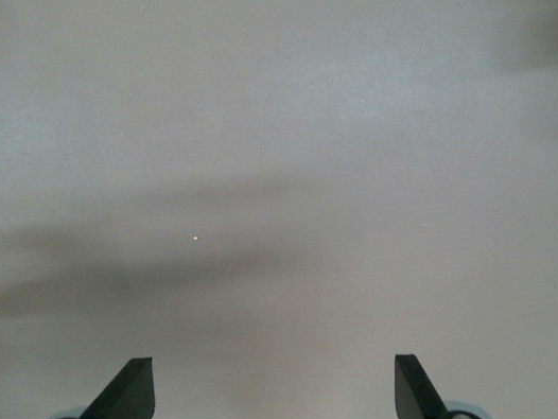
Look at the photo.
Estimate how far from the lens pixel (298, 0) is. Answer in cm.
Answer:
50.5 centimetres
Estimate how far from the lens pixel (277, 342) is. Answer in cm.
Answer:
59.3 centimetres
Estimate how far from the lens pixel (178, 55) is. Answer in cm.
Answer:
53.0 centimetres
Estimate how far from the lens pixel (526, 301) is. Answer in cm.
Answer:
55.2 centimetres
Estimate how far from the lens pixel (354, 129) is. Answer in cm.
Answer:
52.9 centimetres
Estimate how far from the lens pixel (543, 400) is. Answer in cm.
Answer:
57.7 centimetres
